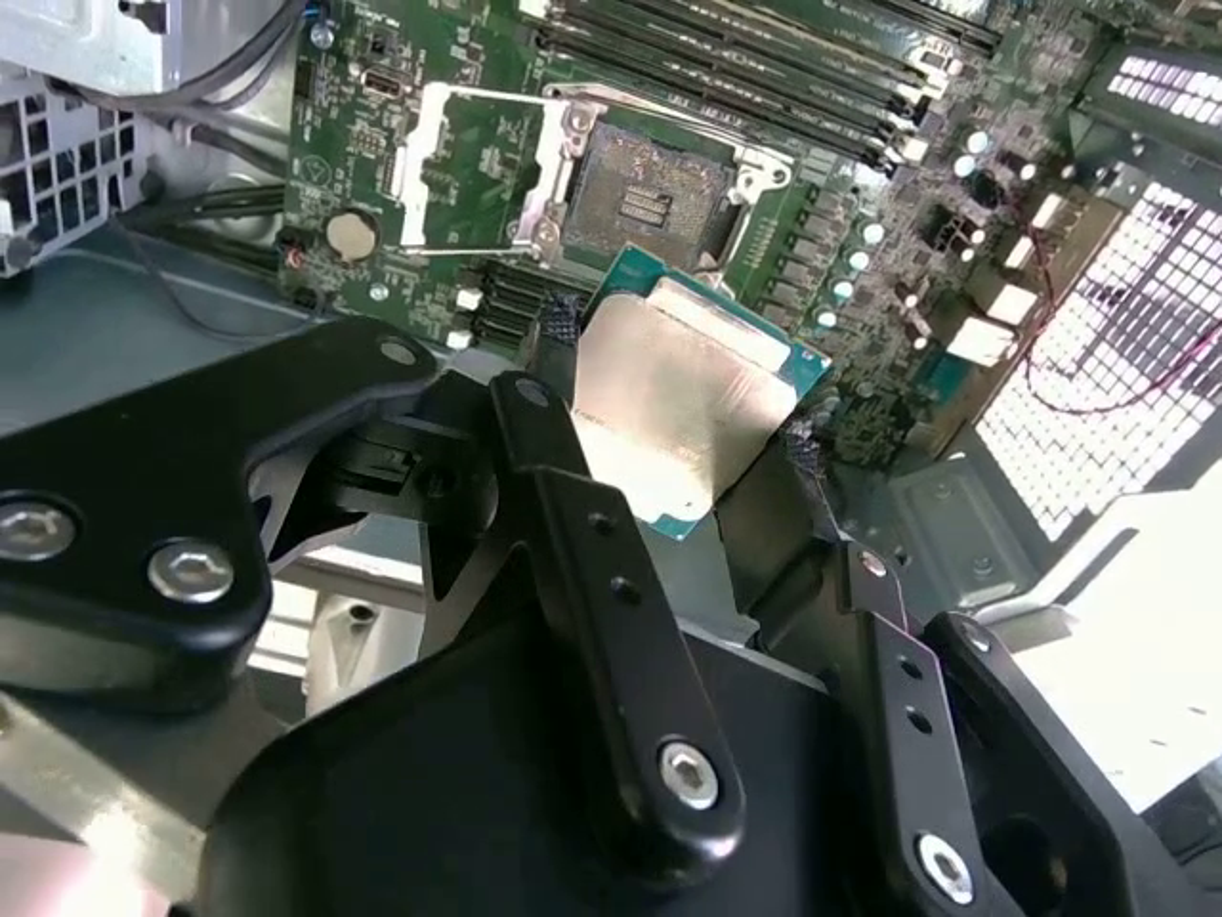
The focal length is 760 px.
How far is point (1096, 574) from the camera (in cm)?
24.6
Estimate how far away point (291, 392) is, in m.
0.087
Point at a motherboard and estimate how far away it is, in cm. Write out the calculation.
Pixel: (829, 161)
Endpoints: (283, 234), (1012, 234)
Size in the image = 1012 - 283 = 729 px
True size ~ 30.4 cm
Depth = focal length * true size / size in the image = 760 * 30.4 / 729 = 31.7 cm
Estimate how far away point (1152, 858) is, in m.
0.084
